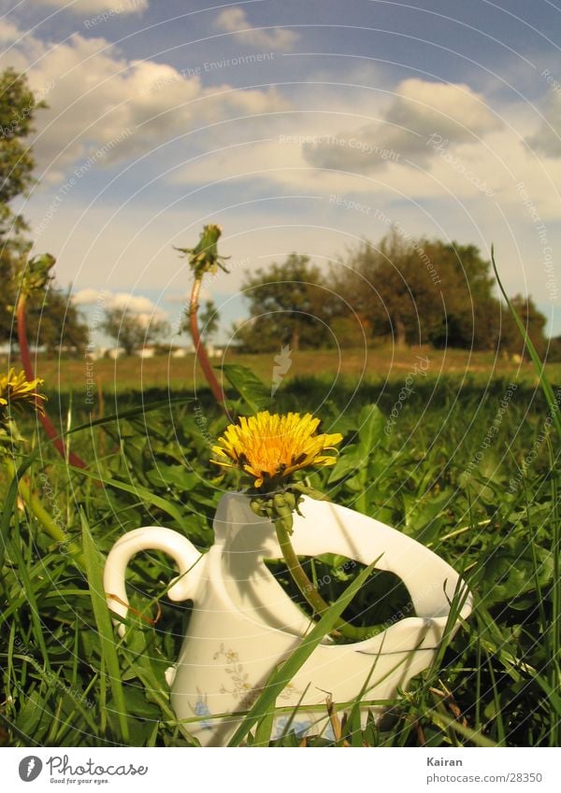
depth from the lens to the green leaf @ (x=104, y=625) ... 0.341 m
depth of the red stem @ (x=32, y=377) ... 0.509 m
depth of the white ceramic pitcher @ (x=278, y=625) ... 0.362 m
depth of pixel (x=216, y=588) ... 0.352 m
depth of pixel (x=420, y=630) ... 0.341 m
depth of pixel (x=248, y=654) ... 0.342 m
